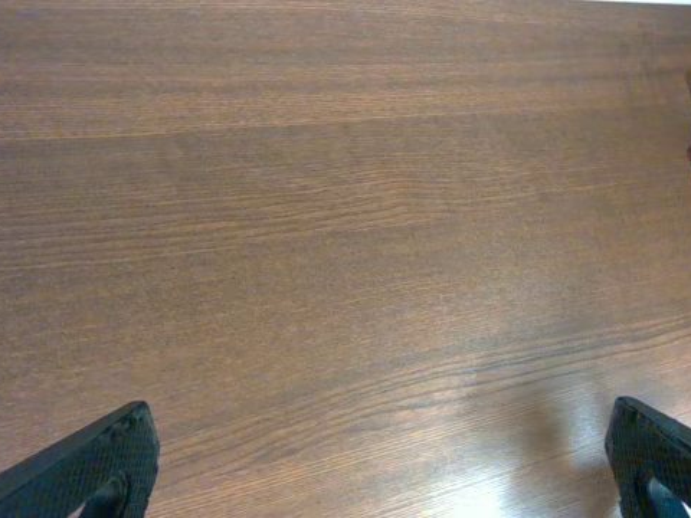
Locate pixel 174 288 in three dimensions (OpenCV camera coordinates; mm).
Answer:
(-132, 23, 377)

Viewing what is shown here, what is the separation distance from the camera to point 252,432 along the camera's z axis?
1.193ft

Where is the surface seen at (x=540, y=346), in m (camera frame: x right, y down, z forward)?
(0.187, 0.083, 0.431)

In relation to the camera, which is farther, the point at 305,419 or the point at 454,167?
the point at 454,167

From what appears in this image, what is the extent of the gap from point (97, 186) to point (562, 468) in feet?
1.523

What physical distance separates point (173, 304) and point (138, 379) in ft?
0.194

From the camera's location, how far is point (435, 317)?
0.416 meters

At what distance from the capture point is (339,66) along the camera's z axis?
17.89 inches

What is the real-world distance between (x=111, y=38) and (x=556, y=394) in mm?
507

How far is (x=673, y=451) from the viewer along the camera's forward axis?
0.070m

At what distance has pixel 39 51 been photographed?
1.304 ft

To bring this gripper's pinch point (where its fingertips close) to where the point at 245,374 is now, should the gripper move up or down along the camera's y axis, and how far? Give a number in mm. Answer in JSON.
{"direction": "down", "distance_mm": 57}

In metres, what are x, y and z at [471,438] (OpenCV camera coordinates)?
(0.110, 0.156, 0.397)

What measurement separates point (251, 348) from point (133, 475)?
0.291 metres

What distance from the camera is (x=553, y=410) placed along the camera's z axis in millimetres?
419

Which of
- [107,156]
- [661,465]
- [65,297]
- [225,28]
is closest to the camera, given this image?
[661,465]

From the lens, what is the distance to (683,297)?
18.98 inches

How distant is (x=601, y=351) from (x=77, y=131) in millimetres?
509

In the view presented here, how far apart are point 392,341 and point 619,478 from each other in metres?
0.317

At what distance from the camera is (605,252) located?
472mm

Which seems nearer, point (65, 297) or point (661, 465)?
point (661, 465)

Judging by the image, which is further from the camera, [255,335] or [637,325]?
[637,325]

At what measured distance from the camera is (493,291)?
1.424 ft

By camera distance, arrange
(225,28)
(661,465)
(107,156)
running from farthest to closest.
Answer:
(225,28)
(107,156)
(661,465)

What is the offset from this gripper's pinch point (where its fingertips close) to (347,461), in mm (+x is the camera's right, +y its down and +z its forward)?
(-5, 127, 278)

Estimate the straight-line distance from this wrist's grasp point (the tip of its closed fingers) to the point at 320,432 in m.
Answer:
0.299

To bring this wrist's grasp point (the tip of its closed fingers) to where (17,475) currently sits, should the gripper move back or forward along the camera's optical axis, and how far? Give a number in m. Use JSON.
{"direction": "back", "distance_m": 0.026}
